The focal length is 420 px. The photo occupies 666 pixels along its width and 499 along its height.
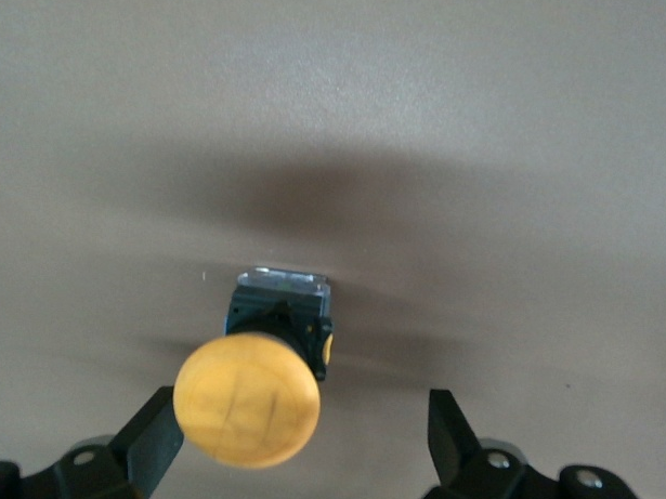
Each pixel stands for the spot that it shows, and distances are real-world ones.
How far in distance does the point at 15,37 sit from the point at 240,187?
10.1cm

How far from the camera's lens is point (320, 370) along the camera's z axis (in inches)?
5.69

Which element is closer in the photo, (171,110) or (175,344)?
(171,110)

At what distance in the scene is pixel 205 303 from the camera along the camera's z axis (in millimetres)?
183

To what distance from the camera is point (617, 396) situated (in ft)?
0.620

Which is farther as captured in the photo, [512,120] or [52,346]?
[52,346]

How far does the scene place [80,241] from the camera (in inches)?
7.02

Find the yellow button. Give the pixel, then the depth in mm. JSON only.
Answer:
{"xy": [248, 399], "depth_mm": 106}

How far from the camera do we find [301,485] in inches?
8.08

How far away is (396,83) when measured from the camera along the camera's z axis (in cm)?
16.0

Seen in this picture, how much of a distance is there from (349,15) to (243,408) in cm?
13.9

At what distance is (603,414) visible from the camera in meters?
0.191

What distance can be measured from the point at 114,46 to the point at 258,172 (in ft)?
0.236

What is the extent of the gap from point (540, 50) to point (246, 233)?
0.135m

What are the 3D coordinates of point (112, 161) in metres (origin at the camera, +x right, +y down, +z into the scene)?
(-0.090, -0.036, 0.170)

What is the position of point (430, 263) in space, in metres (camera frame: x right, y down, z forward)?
(0.041, 0.006, 0.176)

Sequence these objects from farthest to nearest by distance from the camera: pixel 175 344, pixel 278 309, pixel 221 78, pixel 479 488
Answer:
pixel 175 344
pixel 221 78
pixel 278 309
pixel 479 488

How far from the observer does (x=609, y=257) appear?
0.174 m
